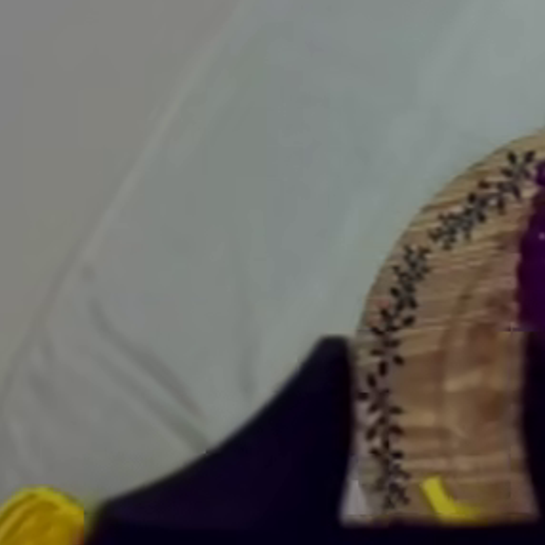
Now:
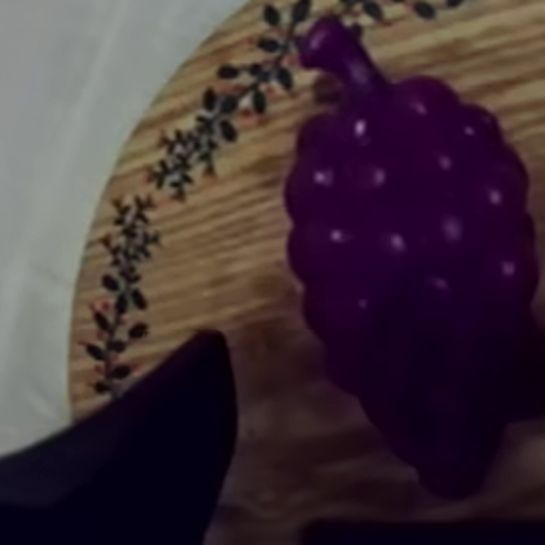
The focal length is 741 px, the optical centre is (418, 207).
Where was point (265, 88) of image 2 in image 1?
[505, 196]
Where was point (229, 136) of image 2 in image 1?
[481, 219]
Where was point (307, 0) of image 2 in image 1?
[532, 152]
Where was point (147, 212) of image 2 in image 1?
[426, 254]
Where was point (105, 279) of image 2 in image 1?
[392, 289]
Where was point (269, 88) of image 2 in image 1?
[507, 196]
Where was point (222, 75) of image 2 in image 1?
[480, 186]
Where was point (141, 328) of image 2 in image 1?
[411, 319]
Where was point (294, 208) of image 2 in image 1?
[525, 251]
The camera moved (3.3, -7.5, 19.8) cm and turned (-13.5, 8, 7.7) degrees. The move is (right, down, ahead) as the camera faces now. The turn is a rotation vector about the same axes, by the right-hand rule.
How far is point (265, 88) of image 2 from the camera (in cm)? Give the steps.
Match in image 1: (505, 196)
Lens distortion: small
Corrected for the turn = (505, 196) rotated by (13.5, -8, -7.7) degrees = (388, 13)
Shift in x = 388 - 265 = 123 px
Pixels from centre = 388 - 418 = -30 px
Depth = (focal length * move right - pixels from centre * move ahead) / shift = (741 * 3.3 - (-30) * 19.8) / 123 = (2445.3 - (-594)) / 123 = 3039.3 / 123 = 24.7 cm
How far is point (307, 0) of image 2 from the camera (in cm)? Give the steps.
Match in image 1: (532, 152)
Lens distortion: too large to triangulate
Depth by eye: about 23.7 cm
